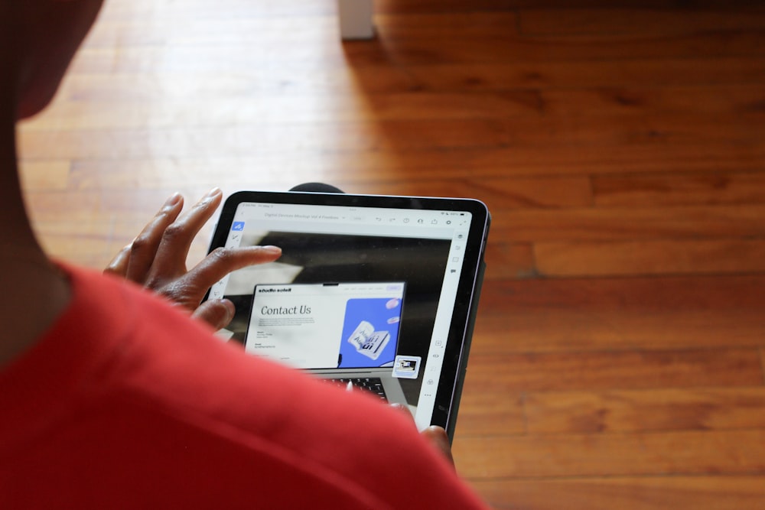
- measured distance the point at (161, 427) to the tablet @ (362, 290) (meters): 0.327
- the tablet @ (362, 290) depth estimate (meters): 0.773
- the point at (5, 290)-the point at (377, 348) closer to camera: point at (5, 290)
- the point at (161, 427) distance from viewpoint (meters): 0.458
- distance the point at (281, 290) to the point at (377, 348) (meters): 0.081
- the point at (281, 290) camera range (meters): 0.778
